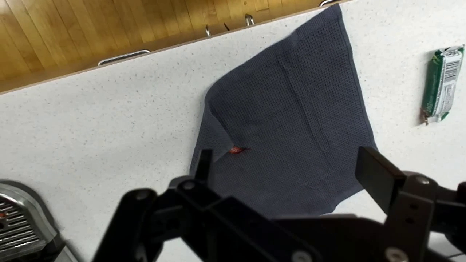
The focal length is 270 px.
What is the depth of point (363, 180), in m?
0.15
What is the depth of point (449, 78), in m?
0.42
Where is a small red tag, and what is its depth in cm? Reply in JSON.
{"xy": [235, 150], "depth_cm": 46.6}
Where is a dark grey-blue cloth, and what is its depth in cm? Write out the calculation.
Position in the image: (285, 110)
Endpoints: (197, 142), (363, 100)
Size in the image = √((363 − 197)² + (142 − 100)²) = 171 px
Physical size ≈ 28.8 cm
Depth = focal length × physical size ÷ size in the image = 270 × 28.8 ÷ 171 = 45.5 cm
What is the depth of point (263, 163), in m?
0.48
